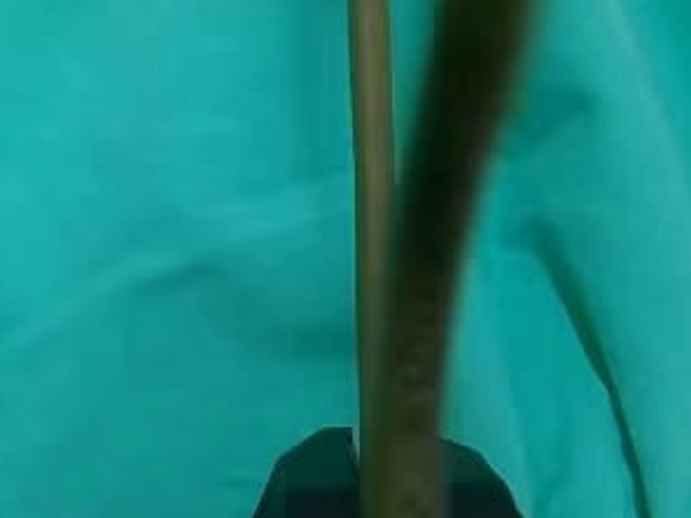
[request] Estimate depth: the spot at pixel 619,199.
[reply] about 125 mm
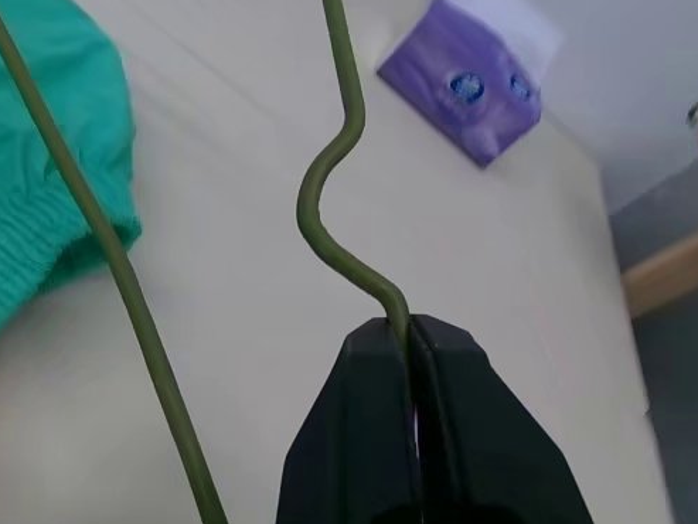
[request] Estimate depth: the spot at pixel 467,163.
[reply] about 469 mm
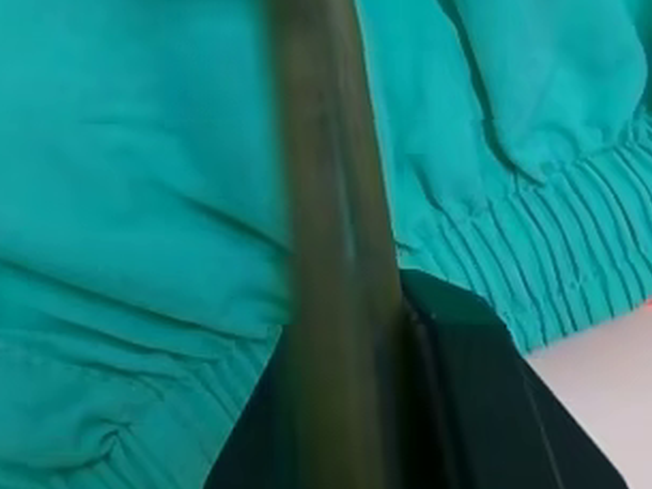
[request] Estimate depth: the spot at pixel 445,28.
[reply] about 129 mm
